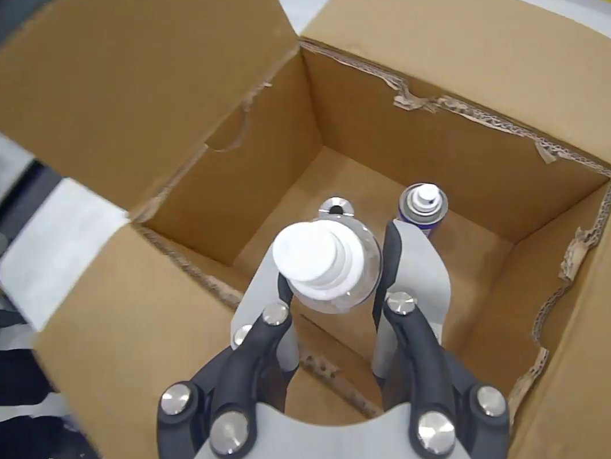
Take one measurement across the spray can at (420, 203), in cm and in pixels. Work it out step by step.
True size: about 4.5 cm
Opposite edges: (401, 193), (444, 216)
Size in the image = sqrt((444 - 401)^2 + (216 - 193)^2) = 49 px
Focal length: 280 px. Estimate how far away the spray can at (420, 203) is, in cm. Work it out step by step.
Distance from the camera = focal length * true size / size in the image = 280 * 4.5 / 49 = 25.7 cm
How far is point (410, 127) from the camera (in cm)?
27.8
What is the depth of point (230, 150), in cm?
27.0
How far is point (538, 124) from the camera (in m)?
0.21
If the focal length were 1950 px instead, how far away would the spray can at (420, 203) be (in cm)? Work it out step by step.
Distance from the camera = focal length * true size / size in the image = 1950 * 4.5 / 49 = 179.1 cm
